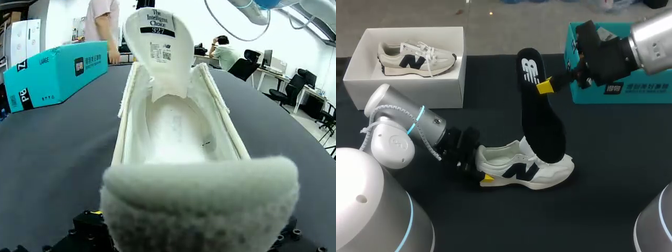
Tell me how far into the scene the point at (80, 209) sits, measured from the camera.
1. 21.4 cm
2. 11.6 cm
Answer: 2
What's the z-distance of the point at (310, 168) from the camera?
1. 17.3 cm
2. 160.8 cm
3. 76.5 cm
4. 36.4 cm
Answer: 1
What distance is the point at (299, 131) from the camera at?
1. 28.8 cm
2. 13.4 cm
3. 6.2 cm
4. 61.9 cm
Answer: 1
Estimate the distance between the camera and the point at (296, 204).
1. 6.3 cm
2. 11.8 cm
3. 22.3 cm
Answer: 2
how far between the point at (296, 204) and the point at (237, 74)
1. 367.7 cm
2. 215.1 cm
Answer: 2
In this picture, how far from the camera is the point at (263, 57)?
1. 180.6 cm
2. 258.5 cm
Answer: 2
Depth reading at the point at (237, 74)?
1. 122.9 cm
2. 192.2 cm
Answer: 2
